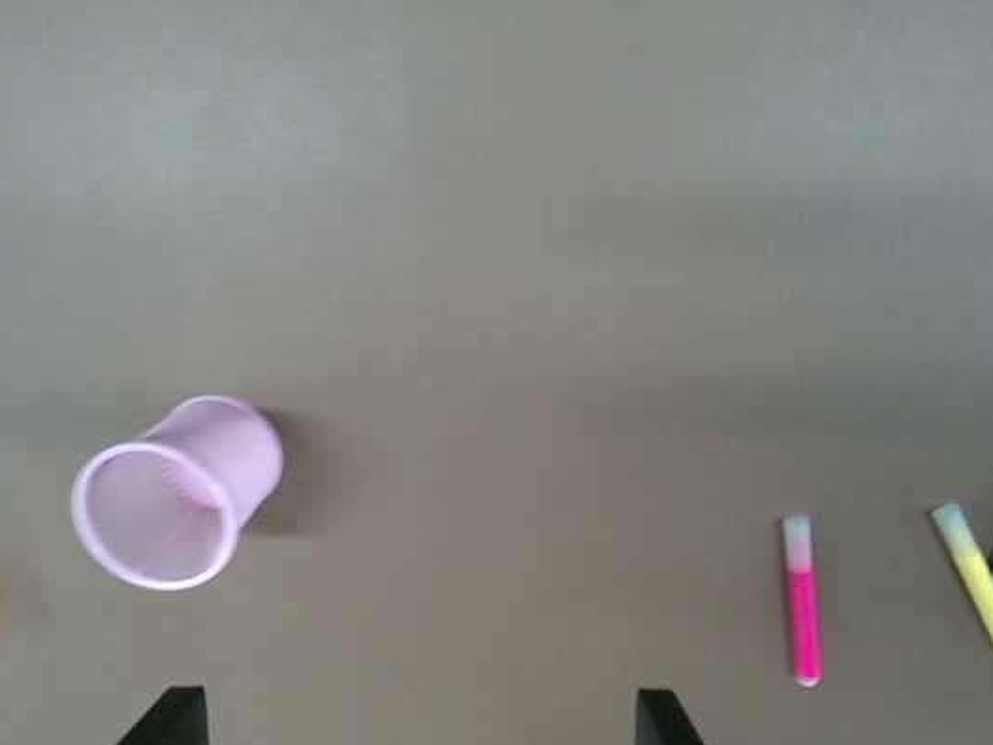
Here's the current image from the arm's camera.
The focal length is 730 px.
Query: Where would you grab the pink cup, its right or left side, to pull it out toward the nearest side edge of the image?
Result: left
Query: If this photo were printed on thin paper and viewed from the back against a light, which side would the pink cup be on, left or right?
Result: right
